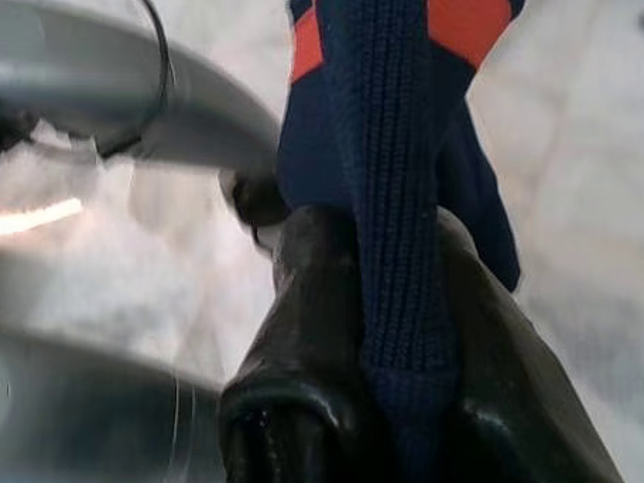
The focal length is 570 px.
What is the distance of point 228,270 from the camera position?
100.7 centimetres

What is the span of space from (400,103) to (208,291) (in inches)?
38.21

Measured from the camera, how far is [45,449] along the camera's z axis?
267 mm

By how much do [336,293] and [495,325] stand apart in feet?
0.059

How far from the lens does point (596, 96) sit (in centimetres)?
88.4

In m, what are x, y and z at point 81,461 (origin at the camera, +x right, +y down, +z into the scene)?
(-0.118, 0.108, 0.282)

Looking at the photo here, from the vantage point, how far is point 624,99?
0.874 metres

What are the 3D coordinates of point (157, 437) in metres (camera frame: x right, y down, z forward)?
(-0.091, 0.107, 0.316)

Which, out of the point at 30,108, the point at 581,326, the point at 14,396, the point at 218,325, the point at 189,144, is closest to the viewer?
the point at 14,396

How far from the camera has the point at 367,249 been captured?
6.2 centimetres

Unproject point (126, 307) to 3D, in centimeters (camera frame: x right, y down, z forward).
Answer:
(-35.4, 11.8, 103.0)

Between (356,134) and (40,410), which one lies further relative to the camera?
(40,410)

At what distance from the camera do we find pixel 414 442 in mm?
58

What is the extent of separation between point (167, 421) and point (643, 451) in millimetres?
653

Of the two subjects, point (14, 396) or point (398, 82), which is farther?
point (14, 396)

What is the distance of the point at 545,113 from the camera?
0.893 meters

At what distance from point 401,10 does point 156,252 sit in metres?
1.053

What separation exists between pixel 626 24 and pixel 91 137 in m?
0.878

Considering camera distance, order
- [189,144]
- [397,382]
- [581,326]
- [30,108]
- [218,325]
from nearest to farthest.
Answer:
[397,382] < [30,108] < [189,144] < [581,326] < [218,325]

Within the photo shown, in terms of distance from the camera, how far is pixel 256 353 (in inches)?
2.40

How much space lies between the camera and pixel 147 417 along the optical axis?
0.317 metres

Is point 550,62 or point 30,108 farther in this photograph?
point 550,62

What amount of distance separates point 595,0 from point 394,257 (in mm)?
1057
